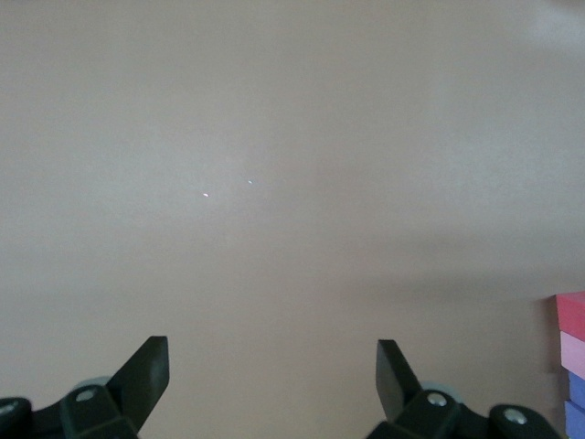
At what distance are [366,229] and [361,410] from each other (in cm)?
30.9

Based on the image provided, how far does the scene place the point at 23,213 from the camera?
1.957 feet

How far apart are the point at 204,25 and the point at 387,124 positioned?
0.338 m

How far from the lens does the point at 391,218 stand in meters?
0.580

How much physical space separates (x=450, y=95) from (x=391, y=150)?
0.128m

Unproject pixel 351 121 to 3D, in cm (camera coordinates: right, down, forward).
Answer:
(9.1, -16.6, 57.3)

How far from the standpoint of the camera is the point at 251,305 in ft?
1.952

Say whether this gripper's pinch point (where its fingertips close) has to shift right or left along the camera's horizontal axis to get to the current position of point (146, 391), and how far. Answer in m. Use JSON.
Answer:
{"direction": "left", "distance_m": 0.044}

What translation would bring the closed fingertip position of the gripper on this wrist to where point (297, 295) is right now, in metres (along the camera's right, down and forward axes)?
(0.014, 0.059, 0.428)

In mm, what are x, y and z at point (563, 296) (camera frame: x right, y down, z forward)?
(436, 119, 570)

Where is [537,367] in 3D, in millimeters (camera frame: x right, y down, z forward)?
(405, 241, 588)

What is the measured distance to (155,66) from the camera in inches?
22.71

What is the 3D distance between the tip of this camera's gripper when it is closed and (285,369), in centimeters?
47.3

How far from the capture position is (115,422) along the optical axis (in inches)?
3.36

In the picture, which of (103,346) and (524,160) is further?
(103,346)

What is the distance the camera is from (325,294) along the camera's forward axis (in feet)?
1.937

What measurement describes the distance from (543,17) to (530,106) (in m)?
0.138

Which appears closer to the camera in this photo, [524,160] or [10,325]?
[524,160]

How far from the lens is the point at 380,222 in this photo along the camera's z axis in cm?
58.1

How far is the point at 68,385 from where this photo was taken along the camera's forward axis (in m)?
0.612

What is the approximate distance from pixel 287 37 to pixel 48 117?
1.372ft

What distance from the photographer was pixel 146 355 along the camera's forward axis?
0.133m

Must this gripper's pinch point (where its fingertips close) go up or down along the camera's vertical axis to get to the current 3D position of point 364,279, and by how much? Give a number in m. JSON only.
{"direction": "down", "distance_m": 0.030}

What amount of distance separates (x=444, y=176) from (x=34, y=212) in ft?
2.260
